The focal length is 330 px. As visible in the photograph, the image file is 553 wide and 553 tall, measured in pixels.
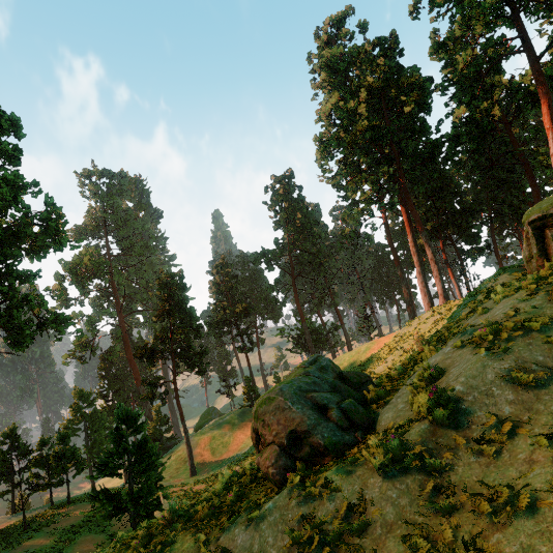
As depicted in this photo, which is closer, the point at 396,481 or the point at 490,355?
the point at 396,481

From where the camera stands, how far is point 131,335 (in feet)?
224

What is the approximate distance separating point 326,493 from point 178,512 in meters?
4.80

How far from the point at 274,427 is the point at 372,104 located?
38.8 metres

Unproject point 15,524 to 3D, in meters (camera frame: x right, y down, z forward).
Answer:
(-21.76, 20.63, 25.46)

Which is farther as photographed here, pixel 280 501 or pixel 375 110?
pixel 375 110

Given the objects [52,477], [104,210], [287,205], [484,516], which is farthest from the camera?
[104,210]

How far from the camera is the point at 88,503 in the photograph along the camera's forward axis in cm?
2622

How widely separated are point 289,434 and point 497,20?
27.4 meters

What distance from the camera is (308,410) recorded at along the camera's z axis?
8.22 metres

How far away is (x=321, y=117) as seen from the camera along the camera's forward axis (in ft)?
125

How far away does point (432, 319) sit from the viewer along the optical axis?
28.5m

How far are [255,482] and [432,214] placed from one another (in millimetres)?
44883

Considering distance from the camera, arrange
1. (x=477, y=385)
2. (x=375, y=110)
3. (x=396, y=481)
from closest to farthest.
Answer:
(x=396, y=481) < (x=477, y=385) < (x=375, y=110)

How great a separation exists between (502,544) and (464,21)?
3145cm

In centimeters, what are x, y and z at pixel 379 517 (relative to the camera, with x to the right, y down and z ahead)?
(162, 381, 510)

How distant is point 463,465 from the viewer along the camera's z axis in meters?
5.15

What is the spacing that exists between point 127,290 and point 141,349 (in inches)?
1472

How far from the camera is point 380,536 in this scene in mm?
4816

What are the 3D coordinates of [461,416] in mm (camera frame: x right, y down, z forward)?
(3292, 2527, 5957)

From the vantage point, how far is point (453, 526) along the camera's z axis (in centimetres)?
436

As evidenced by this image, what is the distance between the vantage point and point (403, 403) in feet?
26.5

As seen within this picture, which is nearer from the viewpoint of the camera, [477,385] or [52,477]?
[477,385]
